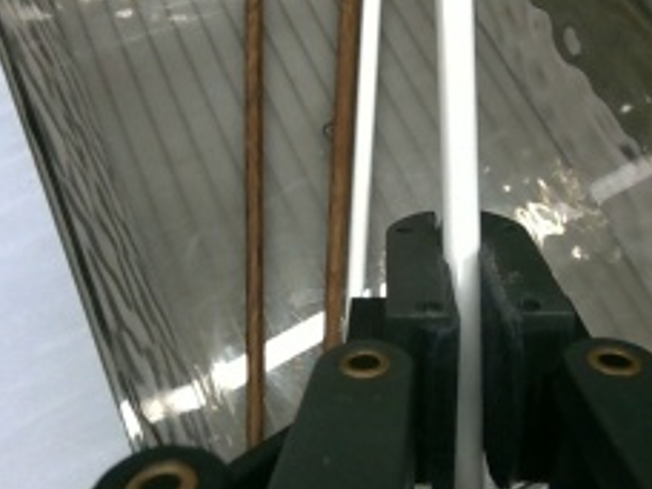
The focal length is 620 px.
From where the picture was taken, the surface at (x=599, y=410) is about 6.1 centimeters away.
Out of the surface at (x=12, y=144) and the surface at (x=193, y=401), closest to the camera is the surface at (x=193, y=401).
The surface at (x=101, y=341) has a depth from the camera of 12.5 centimeters.
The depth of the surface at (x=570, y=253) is 20.5 centimeters.
